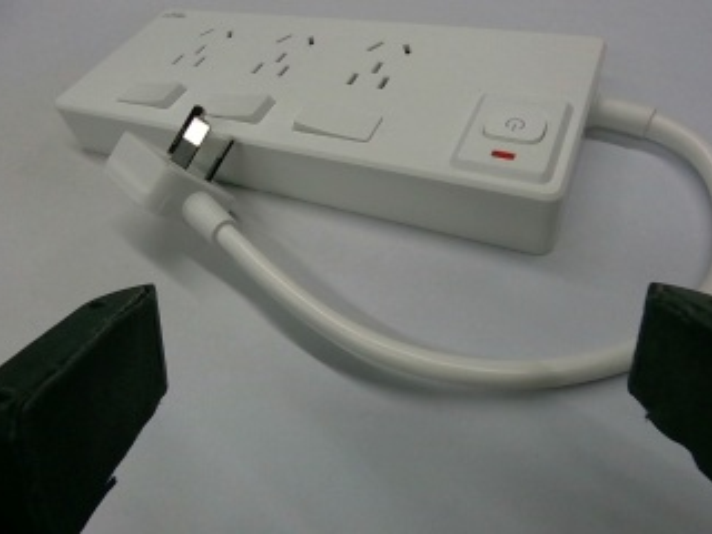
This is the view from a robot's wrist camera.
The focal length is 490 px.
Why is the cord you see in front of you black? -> The cord isn't black; it is white.
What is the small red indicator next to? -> The small red indicator is next to the switch marked with a power symbol.
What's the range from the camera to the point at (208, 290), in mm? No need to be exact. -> 164 mm
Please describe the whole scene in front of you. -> A white power strip with a row of sockets lies on a plain, pale surface. Its thick white cord loops around in front, and the plug rests against the strip's near side. My two dark gripper fingers are visible at the left and right edges.
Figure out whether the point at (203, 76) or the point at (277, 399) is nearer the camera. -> the point at (277, 399)
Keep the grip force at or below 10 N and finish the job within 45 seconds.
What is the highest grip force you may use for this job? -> 10 N
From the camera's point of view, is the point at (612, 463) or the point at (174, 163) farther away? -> the point at (174, 163)
